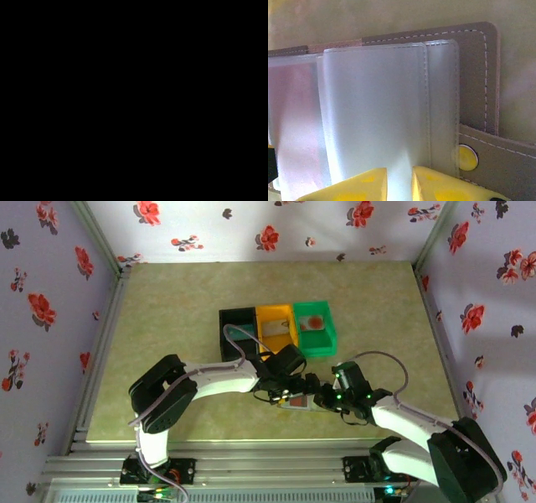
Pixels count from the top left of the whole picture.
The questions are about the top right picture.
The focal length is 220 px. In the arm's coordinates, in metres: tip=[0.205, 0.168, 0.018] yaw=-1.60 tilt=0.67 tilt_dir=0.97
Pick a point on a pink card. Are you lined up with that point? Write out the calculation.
Pink card: at (291, 110)
Where the gripper would land, going straight down: (400, 177)
Gap right in the picture ≈ -0.080 m
Gap up in the picture ≈ 0.024 m
Picture right, in the arm's axes = (cos(yaw), sin(yaw)) = (cos(-1.60), sin(-1.60)) = (-0.029, -1.000)
Picture up, in the arm's axes = (-sin(yaw), cos(yaw)) = (1.000, -0.029)
Move = gap right × picture right + gap up × picture up = -0.080 × (-0.029, -1.000) + 0.024 × (1.000, -0.029) = (0.026, 0.079) m
New position = tip + move = (0.205, 0.168) + (0.026, 0.079) = (0.231, 0.247) m
Distance to move = √(0.026² + 0.079²) = 0.083 m
Lined up (within 0.02 m)? 0.083 ≥ 0.02, so no
